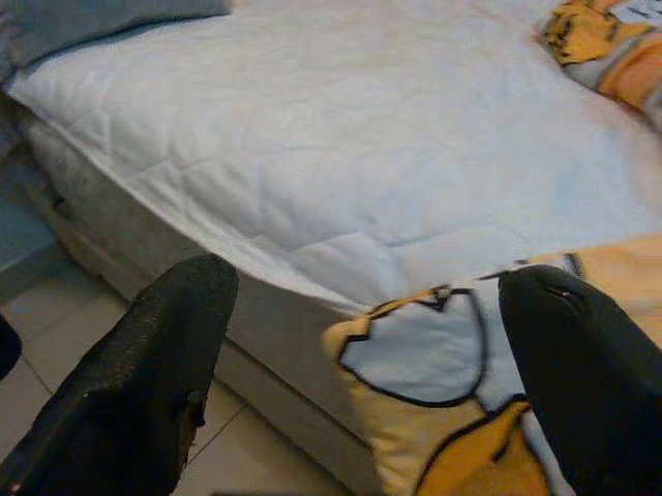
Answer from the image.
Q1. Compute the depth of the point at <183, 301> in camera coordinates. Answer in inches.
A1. Approximately 2.9 in

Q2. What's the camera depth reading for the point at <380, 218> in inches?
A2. Approximately 15.4 in

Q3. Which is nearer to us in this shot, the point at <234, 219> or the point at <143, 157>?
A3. The point at <234, 219>

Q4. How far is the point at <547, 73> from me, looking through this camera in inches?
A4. Approximately 21.9 in

